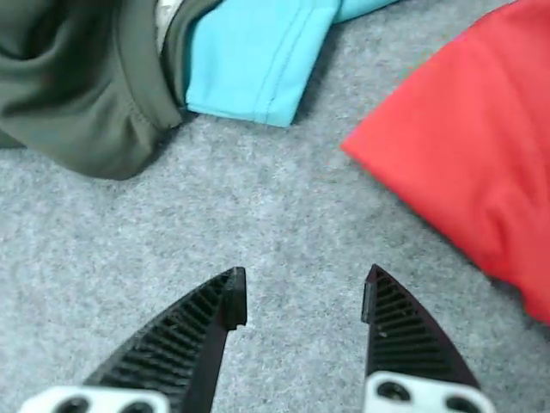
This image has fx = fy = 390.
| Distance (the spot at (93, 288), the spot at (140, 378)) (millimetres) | 161 |
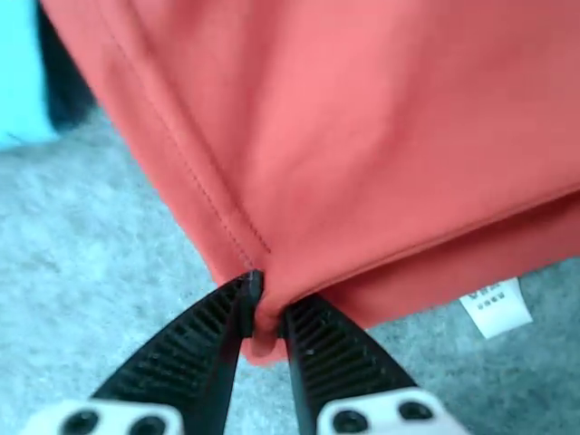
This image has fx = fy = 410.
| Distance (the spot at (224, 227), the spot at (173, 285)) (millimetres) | 29 |
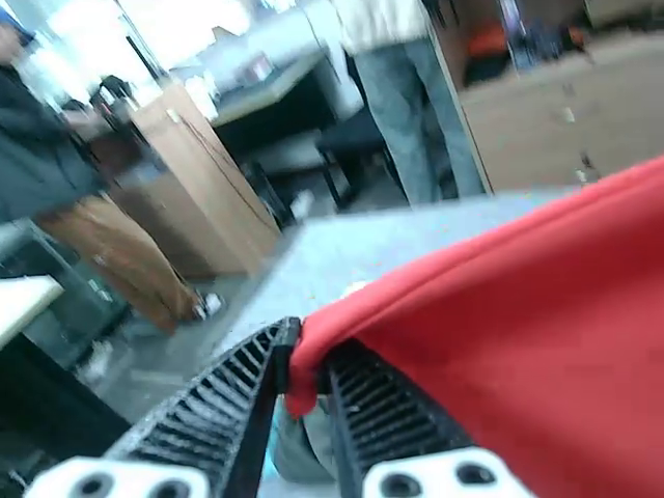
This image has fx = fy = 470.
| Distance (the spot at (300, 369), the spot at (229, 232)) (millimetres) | 2065 |
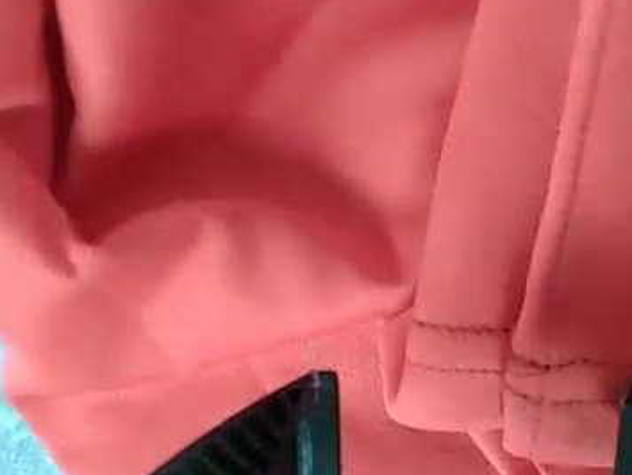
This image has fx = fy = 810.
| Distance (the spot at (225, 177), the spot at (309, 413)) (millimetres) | 49 |
